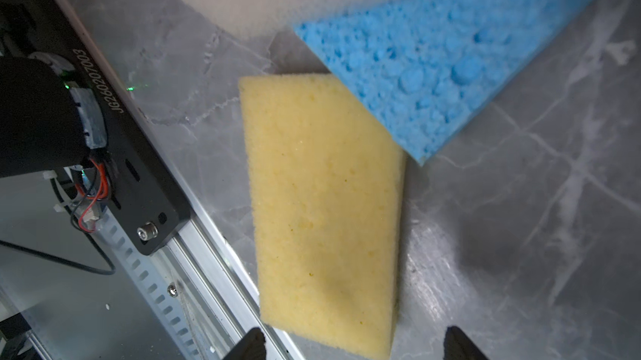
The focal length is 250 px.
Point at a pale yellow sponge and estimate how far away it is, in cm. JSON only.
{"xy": [326, 157], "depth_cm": 9.8}
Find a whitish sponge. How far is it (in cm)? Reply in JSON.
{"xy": [250, 5], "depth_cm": 6.4}
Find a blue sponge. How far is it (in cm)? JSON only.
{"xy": [424, 55], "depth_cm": 6.5}
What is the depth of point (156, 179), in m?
0.162
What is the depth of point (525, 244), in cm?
10.0
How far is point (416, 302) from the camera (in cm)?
12.6
